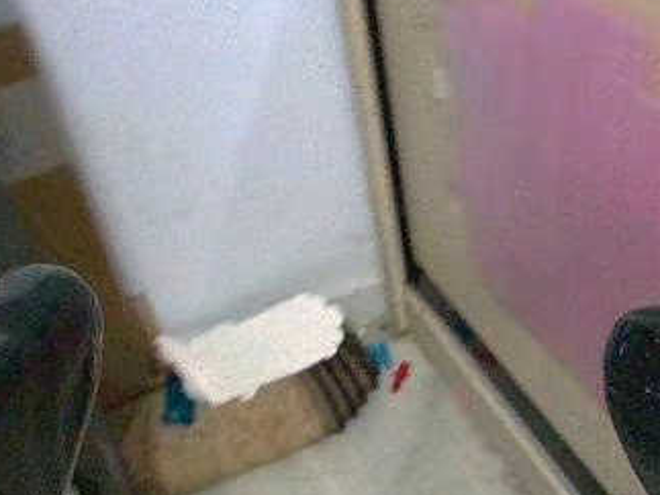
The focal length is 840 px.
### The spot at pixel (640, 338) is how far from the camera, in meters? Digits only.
0.094

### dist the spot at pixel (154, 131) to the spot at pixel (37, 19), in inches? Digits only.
7.1

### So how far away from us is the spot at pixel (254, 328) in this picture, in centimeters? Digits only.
109.9

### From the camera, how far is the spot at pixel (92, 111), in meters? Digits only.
0.958

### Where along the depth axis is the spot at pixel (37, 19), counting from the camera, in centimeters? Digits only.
89.4

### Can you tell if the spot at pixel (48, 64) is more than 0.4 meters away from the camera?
Yes.

